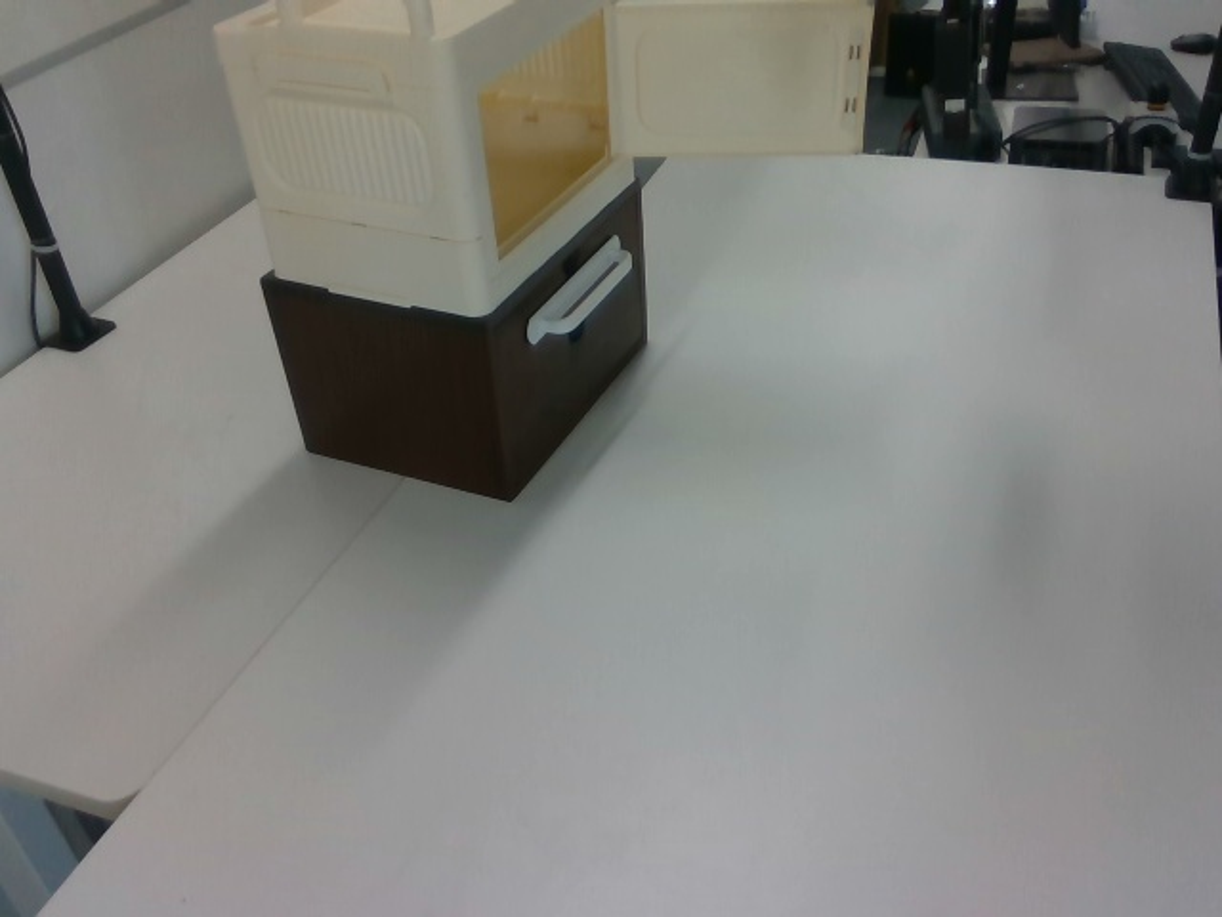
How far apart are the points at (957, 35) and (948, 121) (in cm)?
8.2
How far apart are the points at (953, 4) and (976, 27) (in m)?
0.032
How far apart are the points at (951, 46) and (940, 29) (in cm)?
1.7
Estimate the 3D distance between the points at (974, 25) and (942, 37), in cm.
5.1
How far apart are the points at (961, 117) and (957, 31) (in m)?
0.078
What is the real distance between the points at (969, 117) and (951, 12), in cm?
8.8
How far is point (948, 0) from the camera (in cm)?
95.7
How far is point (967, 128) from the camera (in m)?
1.002
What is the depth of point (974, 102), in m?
1.068
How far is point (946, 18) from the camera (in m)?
0.962
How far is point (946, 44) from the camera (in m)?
0.947
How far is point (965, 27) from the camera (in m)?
0.935
